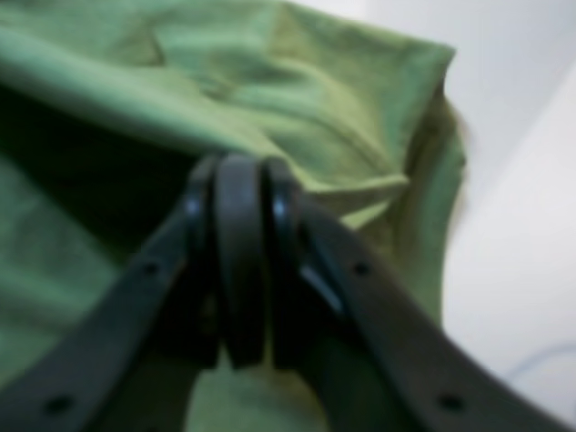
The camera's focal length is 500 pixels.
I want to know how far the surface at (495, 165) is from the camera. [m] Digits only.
0.286

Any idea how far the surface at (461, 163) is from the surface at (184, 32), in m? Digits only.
0.156

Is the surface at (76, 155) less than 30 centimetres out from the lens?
yes

